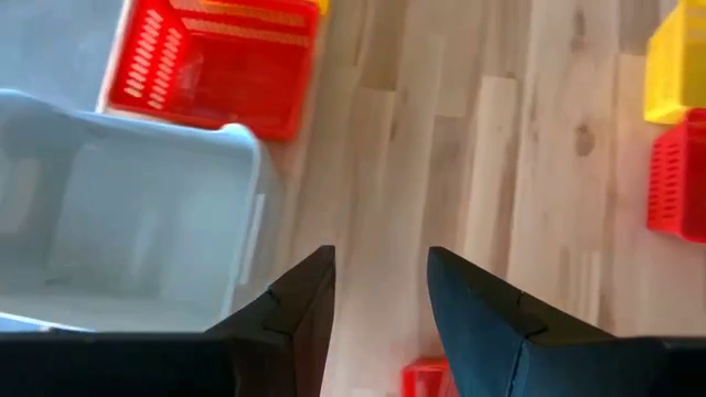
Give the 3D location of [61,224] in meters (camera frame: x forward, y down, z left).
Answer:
(0.300, 0.019, 0.250)

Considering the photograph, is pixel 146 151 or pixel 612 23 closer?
pixel 146 151

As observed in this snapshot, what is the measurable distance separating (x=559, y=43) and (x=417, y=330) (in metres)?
0.33

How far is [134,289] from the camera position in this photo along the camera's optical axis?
0.32 m

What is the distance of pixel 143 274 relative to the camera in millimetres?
319

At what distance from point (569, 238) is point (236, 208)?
32.1 centimetres

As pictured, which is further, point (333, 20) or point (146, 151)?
point (333, 20)

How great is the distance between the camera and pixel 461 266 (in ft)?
0.29

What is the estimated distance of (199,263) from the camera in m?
0.32

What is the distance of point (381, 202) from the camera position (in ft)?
1.18

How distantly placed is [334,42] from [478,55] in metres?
0.15

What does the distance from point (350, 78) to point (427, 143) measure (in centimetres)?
10.8

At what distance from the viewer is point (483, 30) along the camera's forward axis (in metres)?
0.38

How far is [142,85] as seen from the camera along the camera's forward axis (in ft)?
1.03

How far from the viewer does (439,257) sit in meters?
0.10

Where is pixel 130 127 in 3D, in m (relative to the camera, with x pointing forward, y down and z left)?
(0.278, -0.058, 0.176)

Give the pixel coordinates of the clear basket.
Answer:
(121,210)

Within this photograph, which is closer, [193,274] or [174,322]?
[174,322]
